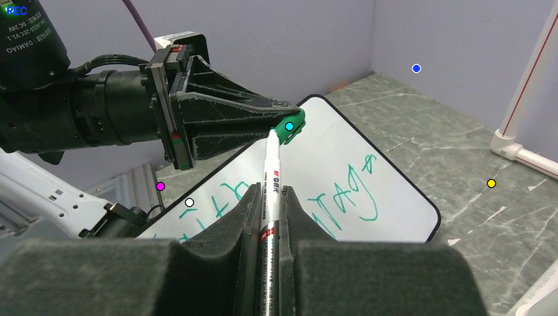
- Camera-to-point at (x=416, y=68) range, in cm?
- Approx. 74.7 centimeters
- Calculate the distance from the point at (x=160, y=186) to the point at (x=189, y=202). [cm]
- Approx. 34.0 centimeters
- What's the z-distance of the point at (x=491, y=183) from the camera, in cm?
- Approx. 52.8 centimeters
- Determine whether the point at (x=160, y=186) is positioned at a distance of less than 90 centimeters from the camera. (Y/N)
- Y
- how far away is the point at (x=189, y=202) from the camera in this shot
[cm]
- Approx. 37.0 centimeters
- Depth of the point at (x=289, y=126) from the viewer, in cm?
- Approx. 20.0 centimeters
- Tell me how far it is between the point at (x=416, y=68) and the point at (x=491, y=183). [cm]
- Approx. 35.9 centimeters
